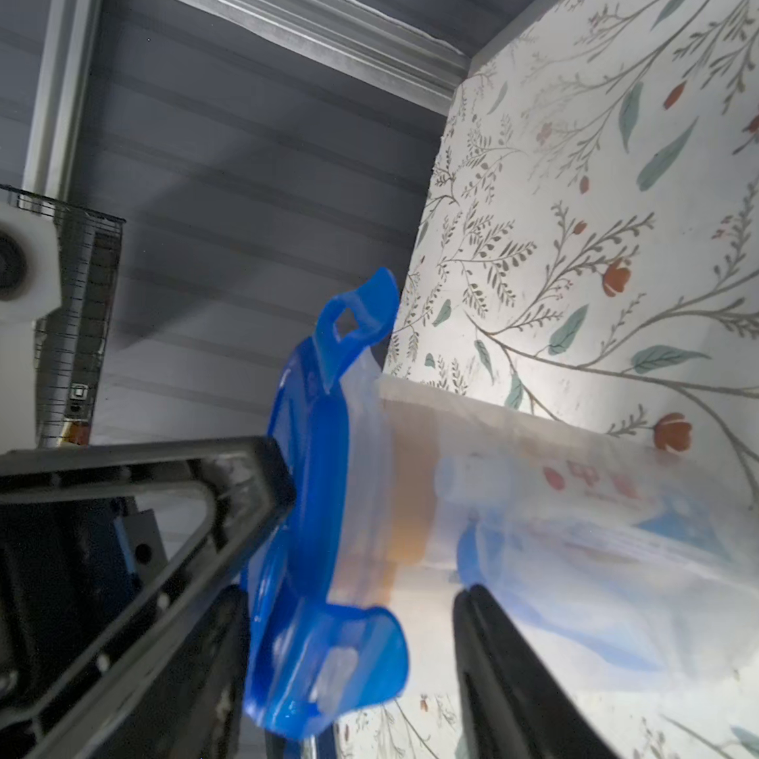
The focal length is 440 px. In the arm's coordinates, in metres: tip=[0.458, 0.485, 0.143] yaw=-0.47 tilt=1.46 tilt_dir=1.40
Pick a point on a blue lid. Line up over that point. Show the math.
Blue lid: at (327, 653)
Where the gripper would land: (360, 609)
Gap right in the image ≈ 0.009 m, after correcting for the viewing angle (in raw pixels, the point is left of the landing spot)
Gap up in the image ≈ -0.011 m
Image right, in the arm's axes = (cos(yaw), sin(yaw)) = (cos(-0.47), sin(-0.47)) = (0.892, -0.453)
Image up, in the arm's axes = (-sin(yaw), cos(yaw)) = (0.453, 0.892)
Move = gap right × image right + gap up × image up = 0.009 × (0.892, -0.453) + (-0.011) × (0.453, 0.892) = (0.003, -0.014) m
Goal = tip + move = (0.458, 0.485) + (0.003, -0.014) = (0.461, 0.471) m
Length of the move = √(0.003² + (-0.014)²) = 0.014 m
Lined up before the move (within 0.02 m)? 0.014 < 0.02, so yes
